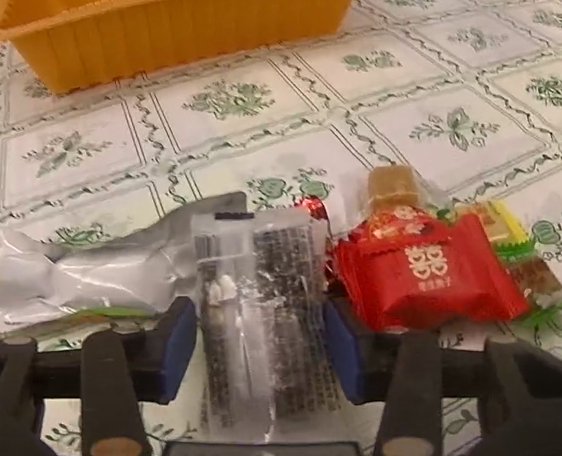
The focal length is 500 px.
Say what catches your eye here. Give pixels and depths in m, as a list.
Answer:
- silver packet [89,272]: 0.177 m
- red packet [429,279]: 0.163 m
- brown candy [392,181]: 0.218 m
- orange tray [176,11]: 0.280 m

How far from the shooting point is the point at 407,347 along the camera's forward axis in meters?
0.095

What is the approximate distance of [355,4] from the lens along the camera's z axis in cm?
38.6

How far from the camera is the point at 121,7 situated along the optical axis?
25.3cm

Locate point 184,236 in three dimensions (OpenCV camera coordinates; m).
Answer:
(-0.035, 0.003, 0.177)

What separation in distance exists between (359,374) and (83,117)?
25.5cm

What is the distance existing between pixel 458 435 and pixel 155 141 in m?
0.211

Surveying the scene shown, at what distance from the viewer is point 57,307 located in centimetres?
17.9

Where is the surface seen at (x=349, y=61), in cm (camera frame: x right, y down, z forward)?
(4.6, -11.0, 31.5)

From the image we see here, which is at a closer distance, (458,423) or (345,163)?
(458,423)

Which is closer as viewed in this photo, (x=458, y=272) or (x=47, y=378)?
(x=47, y=378)

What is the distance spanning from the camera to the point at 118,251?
0.180 meters

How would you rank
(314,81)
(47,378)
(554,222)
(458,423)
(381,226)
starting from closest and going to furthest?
1. (47,378)
2. (458,423)
3. (381,226)
4. (554,222)
5. (314,81)

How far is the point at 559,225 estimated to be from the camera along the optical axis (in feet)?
0.676

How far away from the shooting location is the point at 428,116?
0.267 meters

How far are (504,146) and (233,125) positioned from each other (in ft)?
0.491

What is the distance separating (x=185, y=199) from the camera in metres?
0.233

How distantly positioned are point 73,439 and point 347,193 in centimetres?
15.6
